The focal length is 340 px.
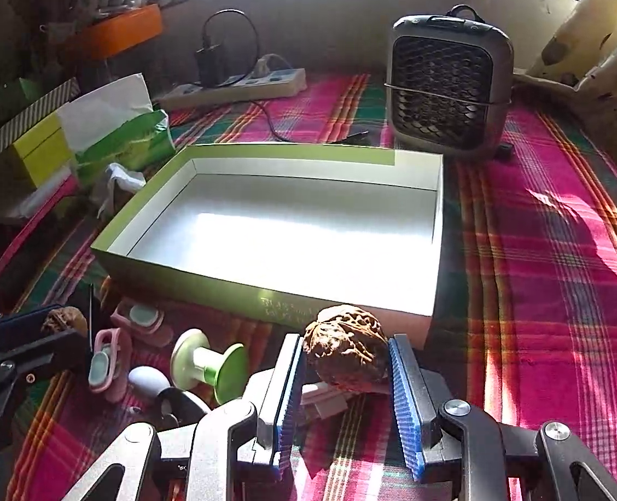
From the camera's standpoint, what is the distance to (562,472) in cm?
4.4

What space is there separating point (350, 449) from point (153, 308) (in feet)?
0.451

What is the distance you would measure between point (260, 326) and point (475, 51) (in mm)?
257

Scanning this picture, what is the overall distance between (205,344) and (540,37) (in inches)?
26.13

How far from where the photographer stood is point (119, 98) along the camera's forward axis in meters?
0.341

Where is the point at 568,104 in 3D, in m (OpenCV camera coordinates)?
(0.389, -0.231, 0.365)

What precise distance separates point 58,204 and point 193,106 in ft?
0.890

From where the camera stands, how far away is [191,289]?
19.6 centimetres

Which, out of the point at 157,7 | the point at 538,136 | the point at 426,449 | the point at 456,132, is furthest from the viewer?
the point at 157,7

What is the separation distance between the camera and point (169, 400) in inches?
5.73

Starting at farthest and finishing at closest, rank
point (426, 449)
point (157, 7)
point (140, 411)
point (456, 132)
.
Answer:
point (157, 7) > point (456, 132) > point (140, 411) > point (426, 449)

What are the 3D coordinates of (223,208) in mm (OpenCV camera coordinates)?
(-73, -36, 280)

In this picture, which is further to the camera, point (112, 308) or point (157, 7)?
point (157, 7)

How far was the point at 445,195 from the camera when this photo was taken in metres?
0.255

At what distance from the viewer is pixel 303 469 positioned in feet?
0.438

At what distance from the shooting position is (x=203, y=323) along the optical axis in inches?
7.94

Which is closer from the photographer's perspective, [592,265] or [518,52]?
[592,265]

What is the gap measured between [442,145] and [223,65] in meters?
0.404

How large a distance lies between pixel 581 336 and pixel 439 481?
0.525 feet

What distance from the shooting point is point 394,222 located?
0.776 feet

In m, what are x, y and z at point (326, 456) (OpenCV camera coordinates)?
(0.007, 0.096, 0.136)

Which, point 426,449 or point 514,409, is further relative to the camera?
point 514,409

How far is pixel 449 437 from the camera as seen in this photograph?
0.223 feet
